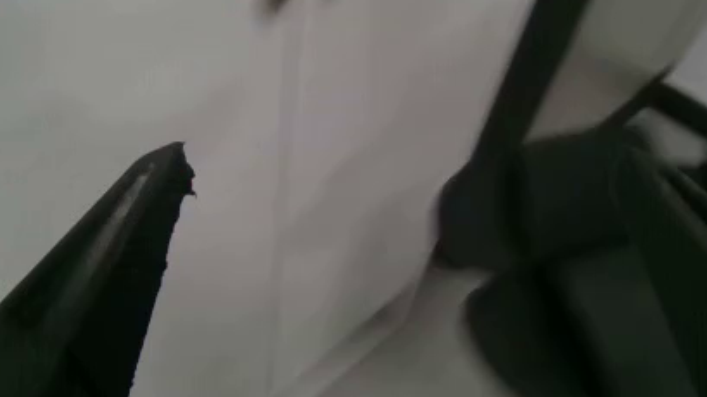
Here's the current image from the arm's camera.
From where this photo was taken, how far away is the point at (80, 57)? 7.4 inches.
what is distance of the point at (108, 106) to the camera 8.0 inches.
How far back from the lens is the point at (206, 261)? 11.2 inches.
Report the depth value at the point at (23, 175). 7.4 inches.
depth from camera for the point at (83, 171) 8.1 inches.
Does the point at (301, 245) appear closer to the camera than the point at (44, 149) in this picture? No.
